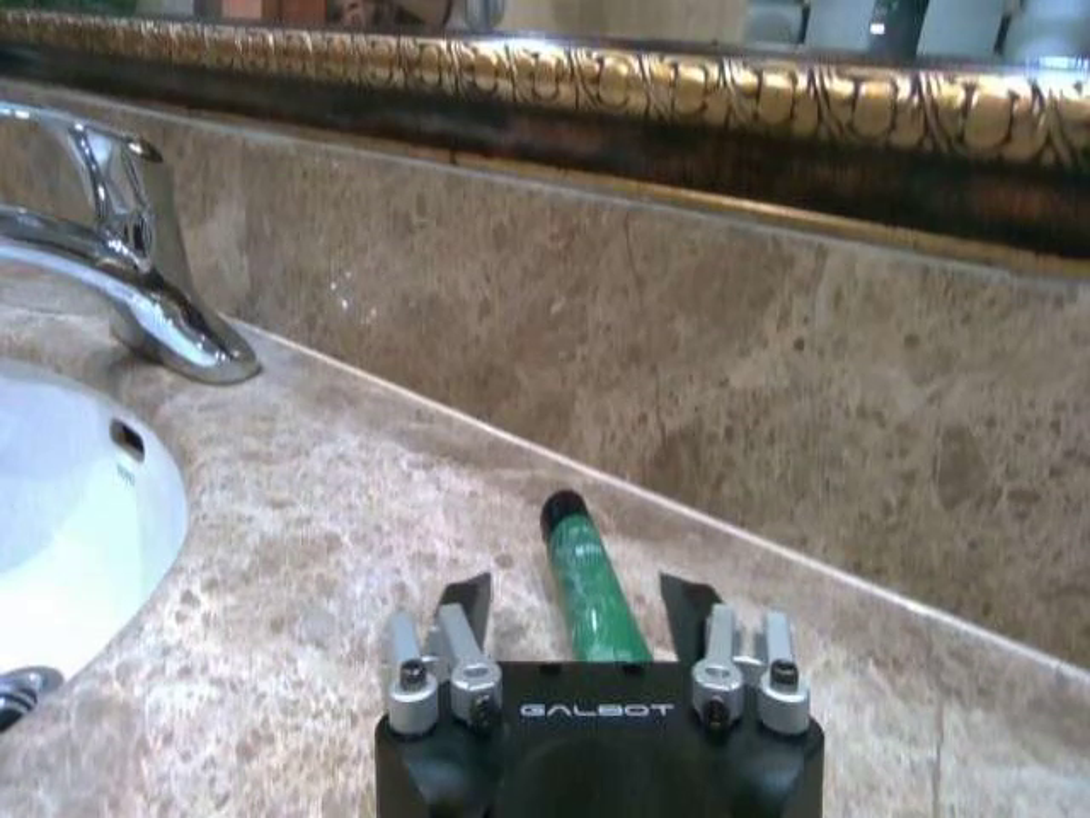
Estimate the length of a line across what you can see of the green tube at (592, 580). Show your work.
Physical span ≈ 2.4 cm
Edges: (560, 594), (615, 571)
Span in pixels = √((615 − 560)² + (594 − 571)²) = 60 px
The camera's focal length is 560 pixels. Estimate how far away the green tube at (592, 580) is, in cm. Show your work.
Distance = focal length × physical span ÷ span in pixels = 560 × 2.4 ÷ 60 = 22.4 cm
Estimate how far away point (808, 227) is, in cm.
25.7
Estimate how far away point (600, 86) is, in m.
0.279
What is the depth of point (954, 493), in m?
0.250
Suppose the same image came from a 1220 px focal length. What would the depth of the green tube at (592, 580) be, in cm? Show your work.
Distance = focal length × physical span ÷ span in pixels = 1220 × 2.4 ÷ 60 = 48.8 cm
